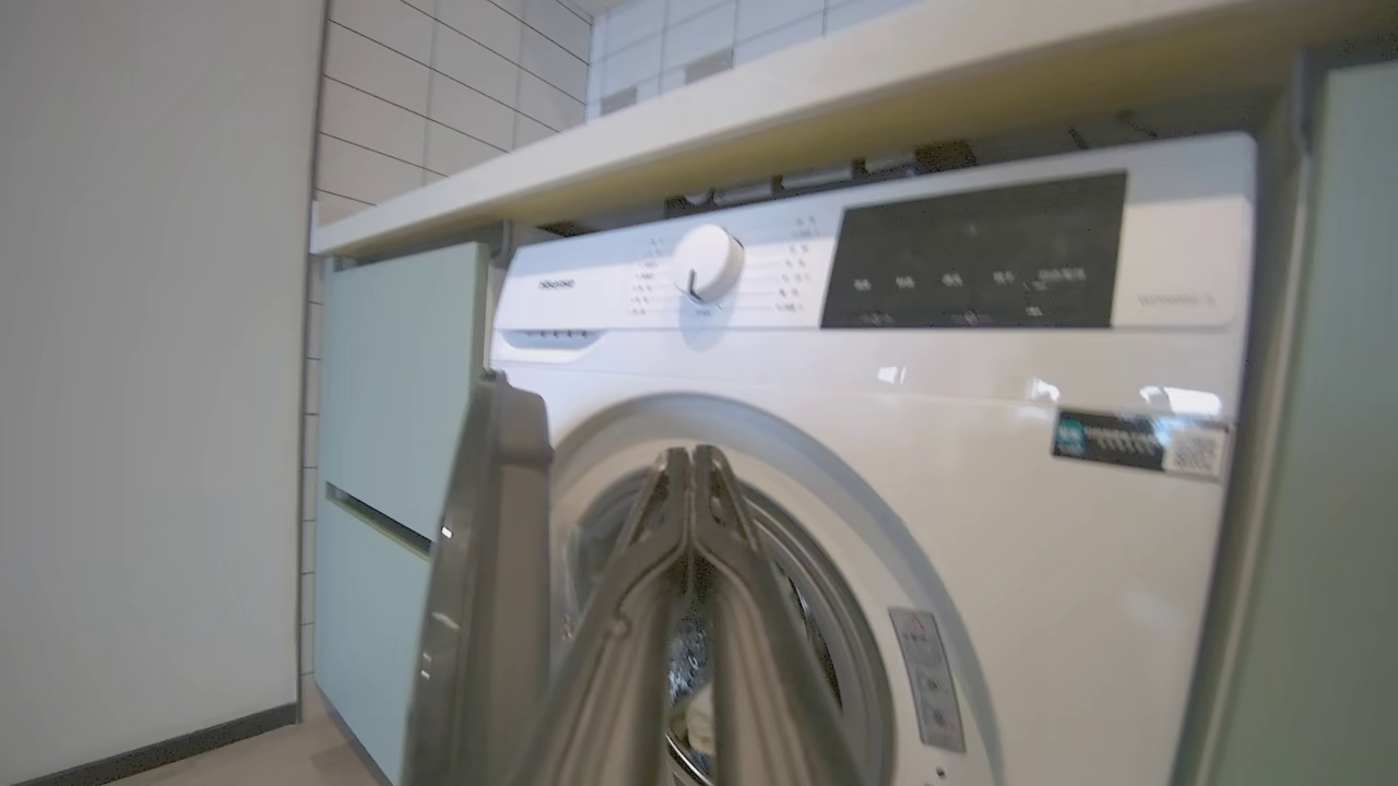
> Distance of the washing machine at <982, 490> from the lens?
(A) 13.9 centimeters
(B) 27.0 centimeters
B
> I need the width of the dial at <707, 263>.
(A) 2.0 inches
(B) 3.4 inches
A
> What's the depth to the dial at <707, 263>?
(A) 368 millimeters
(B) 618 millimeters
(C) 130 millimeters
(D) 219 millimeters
A
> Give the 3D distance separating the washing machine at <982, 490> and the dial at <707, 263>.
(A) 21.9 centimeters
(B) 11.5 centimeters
A
